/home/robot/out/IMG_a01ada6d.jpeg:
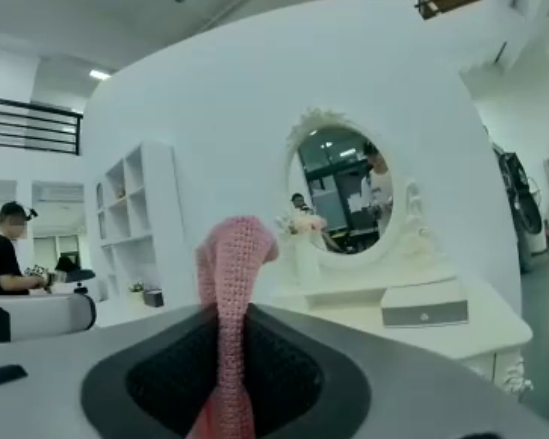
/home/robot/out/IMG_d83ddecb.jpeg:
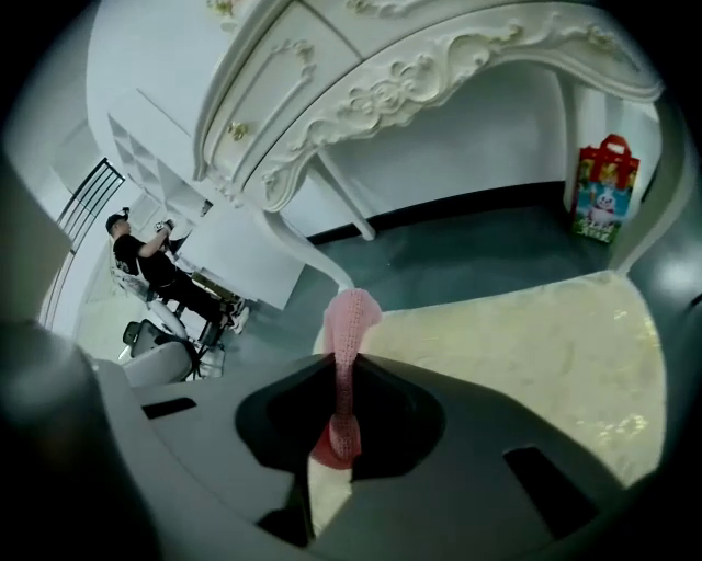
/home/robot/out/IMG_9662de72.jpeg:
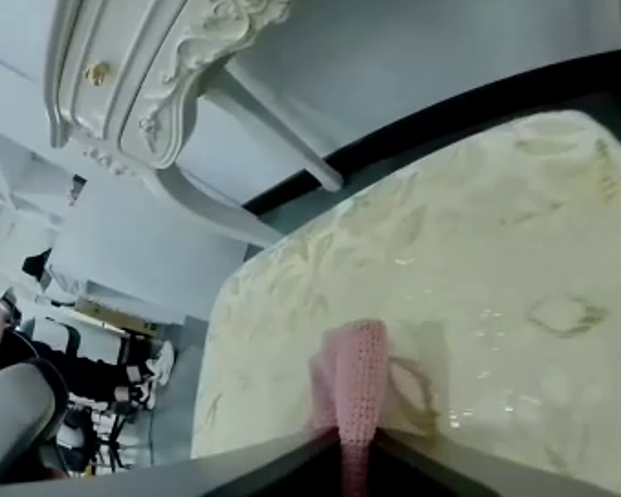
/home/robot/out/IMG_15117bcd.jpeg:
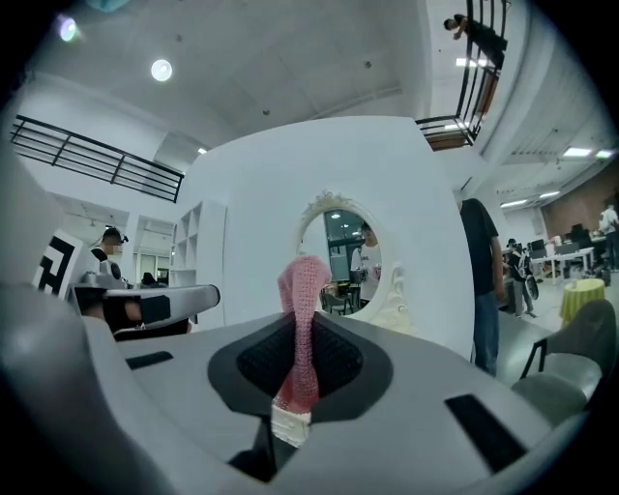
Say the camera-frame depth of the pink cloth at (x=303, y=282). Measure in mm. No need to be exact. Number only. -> 105
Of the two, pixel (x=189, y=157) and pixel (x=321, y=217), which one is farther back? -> pixel (x=189, y=157)
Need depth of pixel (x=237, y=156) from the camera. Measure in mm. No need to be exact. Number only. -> 1423
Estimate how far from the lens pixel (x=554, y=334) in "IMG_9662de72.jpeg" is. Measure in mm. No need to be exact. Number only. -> 62
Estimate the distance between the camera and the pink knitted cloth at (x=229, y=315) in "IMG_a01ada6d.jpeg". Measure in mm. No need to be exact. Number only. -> 101
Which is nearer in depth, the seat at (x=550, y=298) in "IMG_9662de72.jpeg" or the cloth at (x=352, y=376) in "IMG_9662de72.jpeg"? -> seat
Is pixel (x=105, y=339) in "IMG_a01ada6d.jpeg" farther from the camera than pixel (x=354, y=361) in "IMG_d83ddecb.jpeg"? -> no
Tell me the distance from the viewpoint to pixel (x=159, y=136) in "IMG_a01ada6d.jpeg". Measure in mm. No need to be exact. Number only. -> 1527
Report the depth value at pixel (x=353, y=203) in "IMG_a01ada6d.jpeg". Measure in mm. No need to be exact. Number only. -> 978
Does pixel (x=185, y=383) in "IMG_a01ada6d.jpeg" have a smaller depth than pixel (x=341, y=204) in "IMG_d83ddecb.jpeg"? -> yes
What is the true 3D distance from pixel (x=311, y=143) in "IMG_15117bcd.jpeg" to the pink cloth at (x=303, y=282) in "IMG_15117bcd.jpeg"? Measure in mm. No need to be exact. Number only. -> 1095
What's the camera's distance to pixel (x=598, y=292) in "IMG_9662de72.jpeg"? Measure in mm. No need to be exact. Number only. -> 57
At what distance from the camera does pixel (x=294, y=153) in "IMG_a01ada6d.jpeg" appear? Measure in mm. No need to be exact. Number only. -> 1046
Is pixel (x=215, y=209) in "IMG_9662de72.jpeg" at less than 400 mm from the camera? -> no
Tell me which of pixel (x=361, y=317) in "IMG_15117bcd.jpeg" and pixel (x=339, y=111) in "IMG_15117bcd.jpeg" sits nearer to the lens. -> pixel (x=361, y=317) in "IMG_15117bcd.jpeg"
